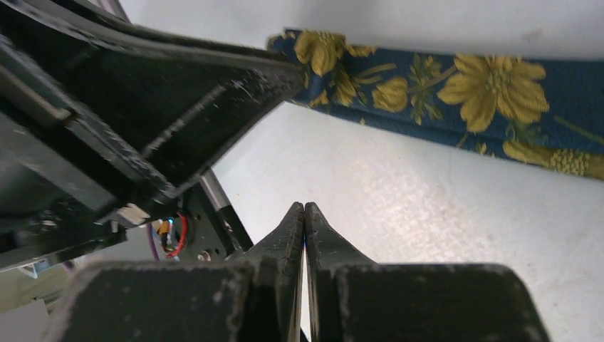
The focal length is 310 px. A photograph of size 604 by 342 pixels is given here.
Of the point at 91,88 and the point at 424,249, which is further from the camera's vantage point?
the point at 424,249

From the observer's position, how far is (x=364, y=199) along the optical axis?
20.4 cm

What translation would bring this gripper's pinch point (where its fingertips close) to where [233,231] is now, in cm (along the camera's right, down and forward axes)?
(-6.8, 4.1, 14.7)

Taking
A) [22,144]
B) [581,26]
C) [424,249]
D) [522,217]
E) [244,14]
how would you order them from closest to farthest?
[22,144]
[581,26]
[522,217]
[424,249]
[244,14]

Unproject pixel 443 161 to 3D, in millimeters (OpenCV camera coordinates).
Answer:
(77, -6, 169)

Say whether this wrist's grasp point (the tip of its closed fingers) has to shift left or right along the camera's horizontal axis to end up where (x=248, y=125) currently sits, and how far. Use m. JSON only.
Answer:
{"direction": "left", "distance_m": 0.027}

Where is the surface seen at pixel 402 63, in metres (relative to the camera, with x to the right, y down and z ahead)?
(0.051, -0.057, 0.160)

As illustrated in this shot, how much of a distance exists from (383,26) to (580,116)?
0.344 feet

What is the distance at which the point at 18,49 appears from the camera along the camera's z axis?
0.314 feet

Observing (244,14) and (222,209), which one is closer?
(244,14)

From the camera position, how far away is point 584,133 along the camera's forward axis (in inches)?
4.74

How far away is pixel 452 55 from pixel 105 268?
0.161 meters

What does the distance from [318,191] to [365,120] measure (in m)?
0.067

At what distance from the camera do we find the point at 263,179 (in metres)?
0.260

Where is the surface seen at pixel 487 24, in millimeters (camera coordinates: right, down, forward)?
(88, -70, 145)

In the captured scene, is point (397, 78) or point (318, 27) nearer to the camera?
point (397, 78)

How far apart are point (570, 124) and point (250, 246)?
0.249 m

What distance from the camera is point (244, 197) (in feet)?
0.918

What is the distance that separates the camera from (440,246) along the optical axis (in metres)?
0.179

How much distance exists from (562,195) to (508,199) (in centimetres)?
2.1

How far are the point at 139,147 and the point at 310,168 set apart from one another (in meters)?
0.126

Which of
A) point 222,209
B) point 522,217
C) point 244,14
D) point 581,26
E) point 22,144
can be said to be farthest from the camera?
point 222,209

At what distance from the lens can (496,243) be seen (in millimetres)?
160

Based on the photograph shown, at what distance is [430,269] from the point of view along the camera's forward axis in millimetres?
34

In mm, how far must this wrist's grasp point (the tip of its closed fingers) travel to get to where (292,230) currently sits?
45

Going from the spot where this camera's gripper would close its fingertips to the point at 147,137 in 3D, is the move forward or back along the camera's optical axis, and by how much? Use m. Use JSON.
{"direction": "back", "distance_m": 0.022}

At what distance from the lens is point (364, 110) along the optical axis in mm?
181
